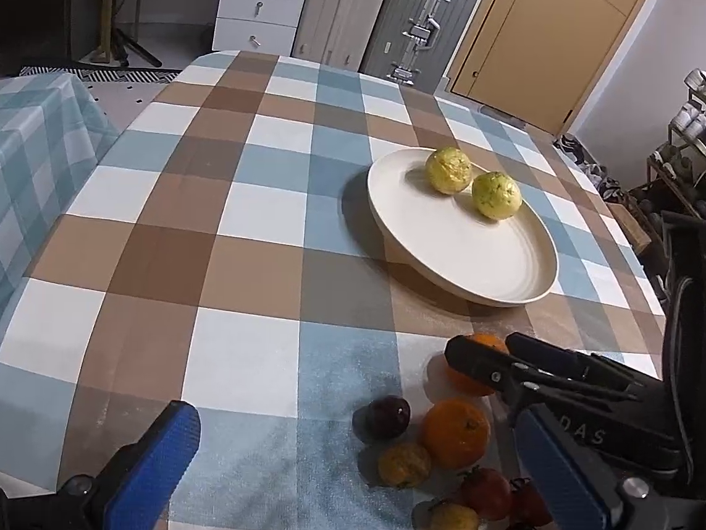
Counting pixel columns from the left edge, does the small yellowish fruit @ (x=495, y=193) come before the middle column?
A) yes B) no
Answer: B)
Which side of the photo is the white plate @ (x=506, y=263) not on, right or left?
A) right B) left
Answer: B)
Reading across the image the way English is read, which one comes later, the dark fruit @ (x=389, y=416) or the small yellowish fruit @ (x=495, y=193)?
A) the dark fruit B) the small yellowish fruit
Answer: B)
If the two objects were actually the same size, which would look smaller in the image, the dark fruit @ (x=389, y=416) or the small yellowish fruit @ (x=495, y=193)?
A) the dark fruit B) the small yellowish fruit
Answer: B)
